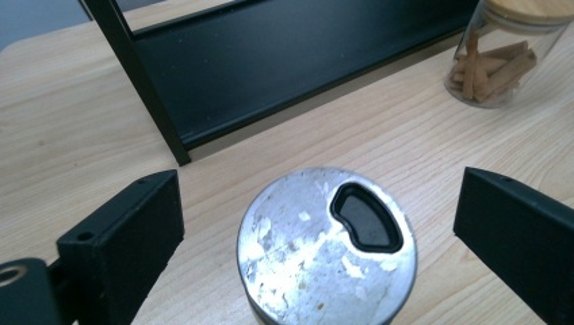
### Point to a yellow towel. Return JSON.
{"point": null}

### Where in the image can you see any lid? Return JSON.
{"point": [326, 244]}

### Find the distance between the spot at <237, 129> and the camera. (Unit: centimeters) Roughly is fine. Return JSON.
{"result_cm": 24}

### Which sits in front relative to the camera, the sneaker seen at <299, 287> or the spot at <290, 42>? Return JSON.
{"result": null}

### Tell me the distance from the viewpoint to the spot at <236, 129>. (Unit: centimeters) Roughly is fine. Return JSON.
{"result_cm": 24}

